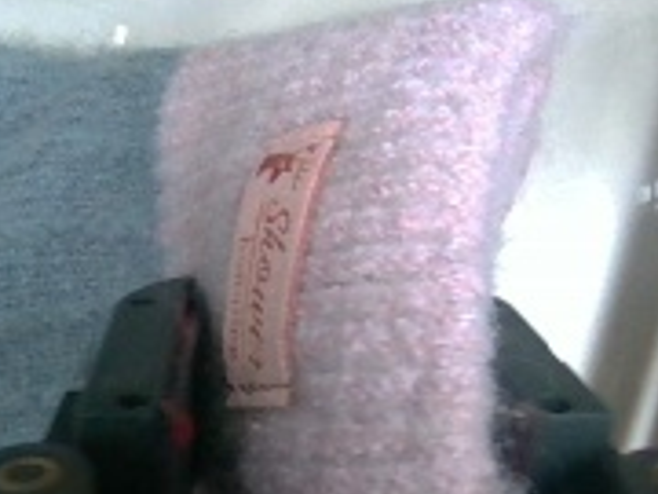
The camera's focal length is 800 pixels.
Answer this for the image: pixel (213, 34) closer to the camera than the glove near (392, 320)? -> No.
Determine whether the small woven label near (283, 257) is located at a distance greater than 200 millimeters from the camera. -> No.
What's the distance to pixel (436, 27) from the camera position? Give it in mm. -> 95 millimeters or so.
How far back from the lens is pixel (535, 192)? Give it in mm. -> It's 139 millimeters away.
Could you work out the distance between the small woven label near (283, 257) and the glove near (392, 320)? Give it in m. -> Approximately 0.014 meters.
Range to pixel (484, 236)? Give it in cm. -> Roughly 8.6 centimeters.
